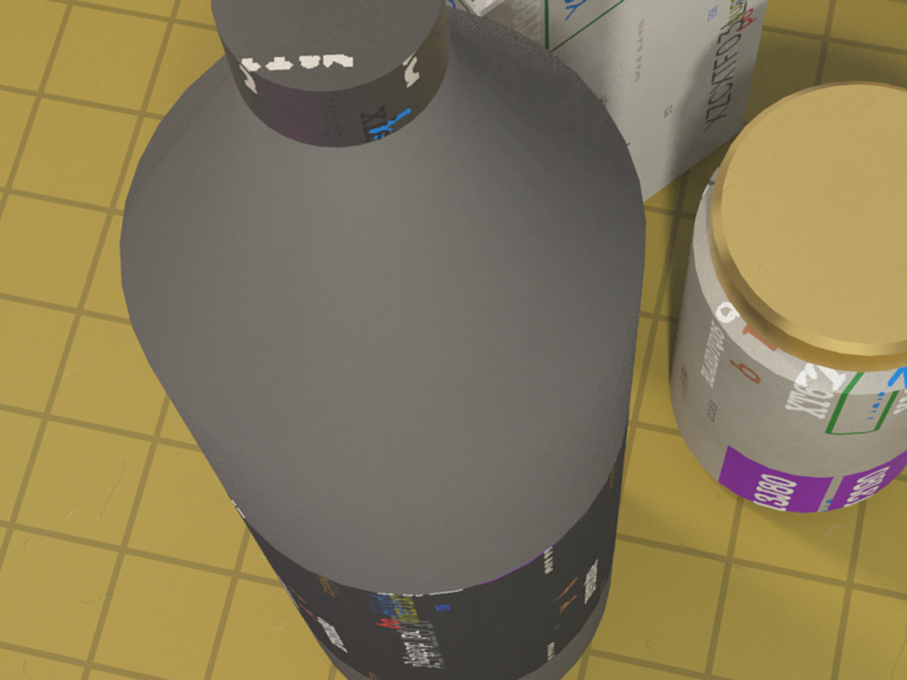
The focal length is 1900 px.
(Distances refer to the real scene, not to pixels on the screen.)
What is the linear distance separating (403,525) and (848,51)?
0.314 m

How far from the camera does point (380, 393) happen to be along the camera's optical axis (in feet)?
0.942

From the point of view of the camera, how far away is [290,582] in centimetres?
41.4

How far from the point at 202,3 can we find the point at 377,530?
315mm

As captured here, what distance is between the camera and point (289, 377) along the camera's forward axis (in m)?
0.288

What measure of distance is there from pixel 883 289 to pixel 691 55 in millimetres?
108

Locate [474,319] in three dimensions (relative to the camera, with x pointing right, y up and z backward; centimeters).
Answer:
(0.3, 0.3, -28.2)

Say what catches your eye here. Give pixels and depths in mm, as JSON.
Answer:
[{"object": "bottle", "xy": [400, 325], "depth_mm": 279}]

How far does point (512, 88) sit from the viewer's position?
28.1 centimetres

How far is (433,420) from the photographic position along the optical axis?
0.959 feet

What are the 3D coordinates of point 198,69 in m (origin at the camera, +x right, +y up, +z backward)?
(-0.080, 0.084, -0.593)

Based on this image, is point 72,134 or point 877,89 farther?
point 72,134

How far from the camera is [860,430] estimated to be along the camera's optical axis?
0.457 metres

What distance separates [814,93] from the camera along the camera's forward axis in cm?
43.6

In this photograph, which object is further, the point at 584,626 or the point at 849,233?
the point at 584,626

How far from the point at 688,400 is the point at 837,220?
9.6cm

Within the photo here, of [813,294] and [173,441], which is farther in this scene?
[173,441]

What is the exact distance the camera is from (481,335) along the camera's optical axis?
0.934ft
